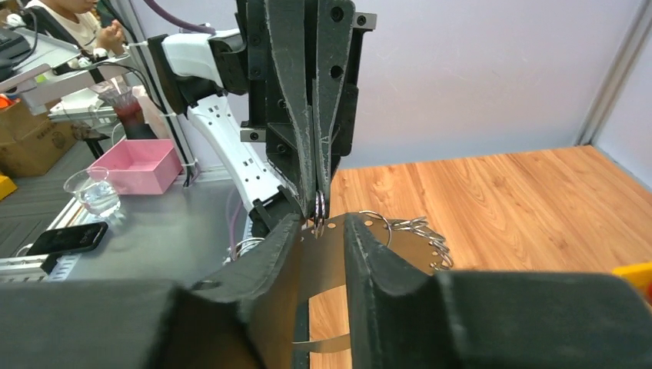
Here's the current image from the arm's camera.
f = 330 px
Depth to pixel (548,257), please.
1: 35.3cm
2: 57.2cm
2
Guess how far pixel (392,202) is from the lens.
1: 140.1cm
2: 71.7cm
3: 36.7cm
2
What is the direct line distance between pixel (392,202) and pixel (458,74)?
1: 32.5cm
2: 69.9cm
1
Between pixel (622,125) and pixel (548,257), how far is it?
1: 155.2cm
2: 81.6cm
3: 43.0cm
3
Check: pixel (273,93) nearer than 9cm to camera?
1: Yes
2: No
2
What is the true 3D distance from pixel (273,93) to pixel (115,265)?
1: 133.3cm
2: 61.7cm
2
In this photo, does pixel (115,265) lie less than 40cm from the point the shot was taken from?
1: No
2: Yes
1
